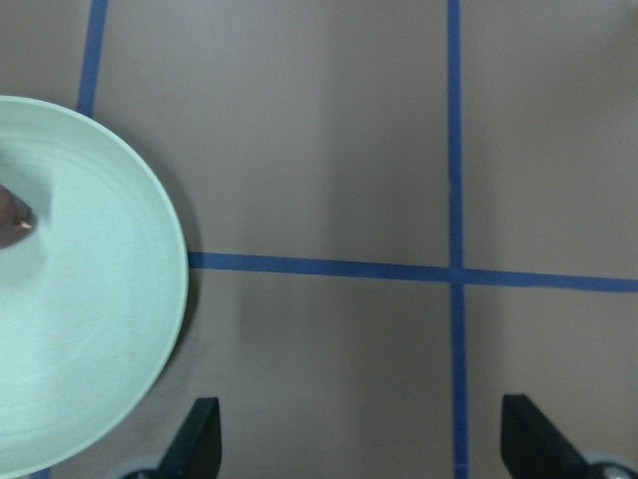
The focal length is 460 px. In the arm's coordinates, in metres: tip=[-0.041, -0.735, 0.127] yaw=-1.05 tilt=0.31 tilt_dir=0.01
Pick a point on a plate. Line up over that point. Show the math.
Plate: pixel (94, 284)
Where the gripper would land: (311, 368)
Error right in the picture ≈ -0.126 m
Error up in the picture ≈ 0.052 m
Picture right, in the arm's axes = (cos(yaw), sin(yaw)) = (cos(-1.05), sin(-1.05)) = (0.498, -0.867)
Picture up, in the arm's axes = (-sin(yaw), cos(yaw)) = (0.867, 0.498)
Move = error right × picture right + error up × picture up = -0.126 × (0.498, -0.867) + 0.052 × (0.867, 0.498) = (-0.018, 0.135) m
Target = tip + move = (-0.041, -0.735) + (-0.018, 0.135) = (-0.059, -0.600) m
Distance to move = √((-0.018)² + 0.135²) = 0.136 m
Lined up to begin with (within 0.02 m)? 0.136 ≥ 0.02, so no
